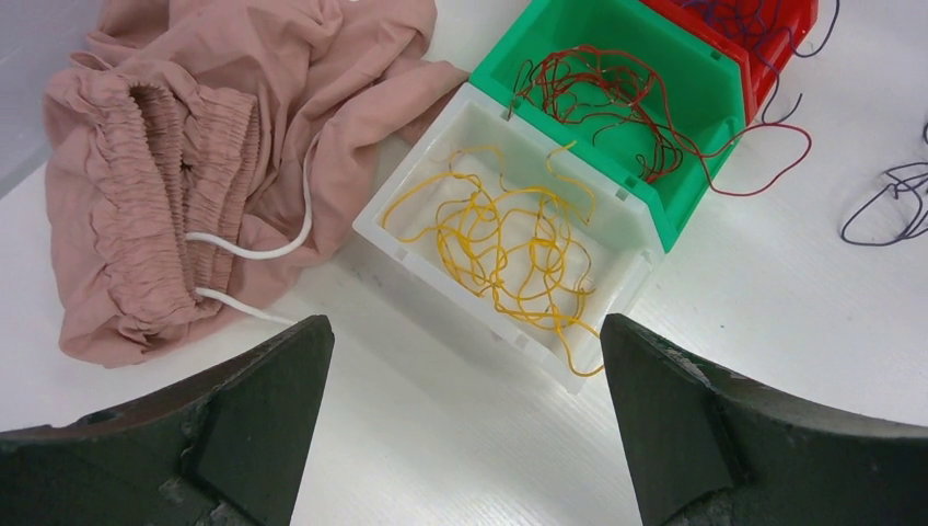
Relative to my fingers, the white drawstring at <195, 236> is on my left.
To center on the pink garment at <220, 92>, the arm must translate left.
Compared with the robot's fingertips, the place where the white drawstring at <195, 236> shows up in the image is higher.
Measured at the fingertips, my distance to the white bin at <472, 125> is 20.6cm.
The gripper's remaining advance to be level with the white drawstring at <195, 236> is 12.6cm.
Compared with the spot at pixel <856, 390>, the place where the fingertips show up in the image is higher.
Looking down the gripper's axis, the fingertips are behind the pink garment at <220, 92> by 20.8cm.
